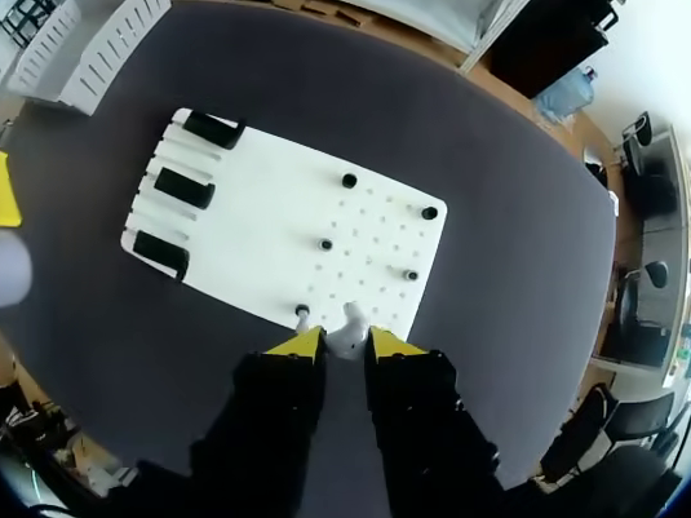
In terms of distance from the camera, by what margin does the point at <553, 414> exceed the point at <206, 66> (millimetres)? Just the number. 61
Which is the far one, the point at <411, 225> or the point at <372, 12>? point at <372, 12>
What is the true 3D distance from the point at <411, 225> to the point at <225, 189> (millimetres)? Just the number. 173
